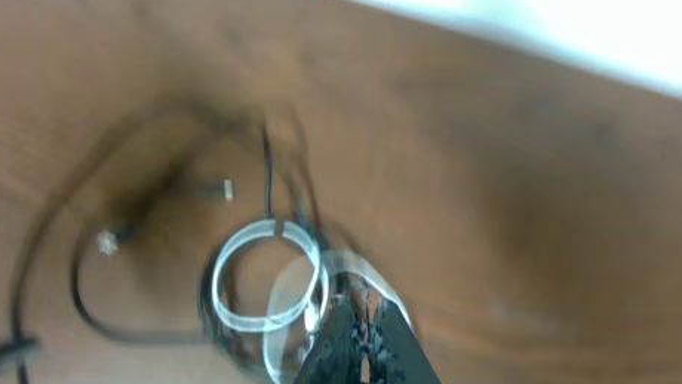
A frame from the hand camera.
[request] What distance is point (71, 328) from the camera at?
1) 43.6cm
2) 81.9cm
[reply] 1
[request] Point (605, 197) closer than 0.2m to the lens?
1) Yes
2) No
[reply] 2
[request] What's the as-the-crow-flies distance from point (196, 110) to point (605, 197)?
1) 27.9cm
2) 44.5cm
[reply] 2
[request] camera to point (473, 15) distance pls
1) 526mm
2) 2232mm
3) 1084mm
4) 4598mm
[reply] 1
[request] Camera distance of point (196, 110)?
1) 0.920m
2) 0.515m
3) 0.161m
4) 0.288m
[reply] 2
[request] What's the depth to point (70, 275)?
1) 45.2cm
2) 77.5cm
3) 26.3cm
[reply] 1
